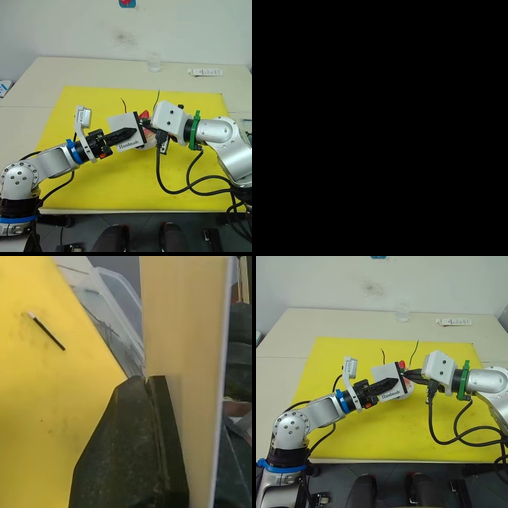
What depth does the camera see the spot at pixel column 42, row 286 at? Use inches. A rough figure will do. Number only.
16
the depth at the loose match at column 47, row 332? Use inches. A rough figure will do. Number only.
14
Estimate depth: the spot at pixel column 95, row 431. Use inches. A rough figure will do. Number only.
3
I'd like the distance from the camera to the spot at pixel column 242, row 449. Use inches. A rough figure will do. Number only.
3
